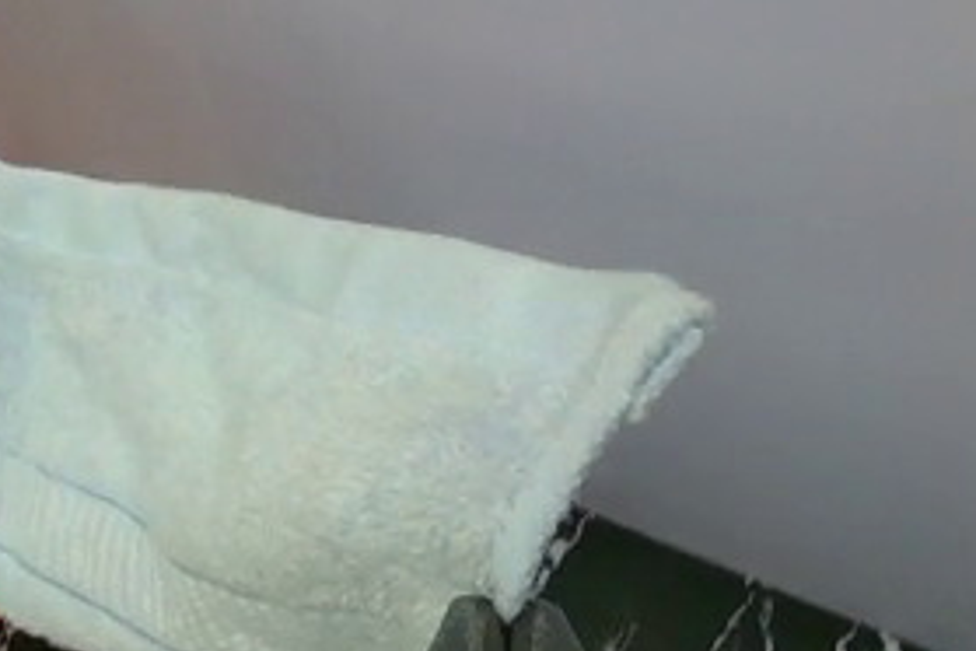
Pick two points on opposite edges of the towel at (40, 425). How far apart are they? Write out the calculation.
True span ~ 7.2 cm
Edges: (2, 613), (92, 178)
Span in the image = sqrt((92 - 2)**2 + (613 - 178)**2) = 444 px
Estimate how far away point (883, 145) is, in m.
0.351
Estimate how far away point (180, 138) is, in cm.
54.4
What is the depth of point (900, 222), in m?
0.368
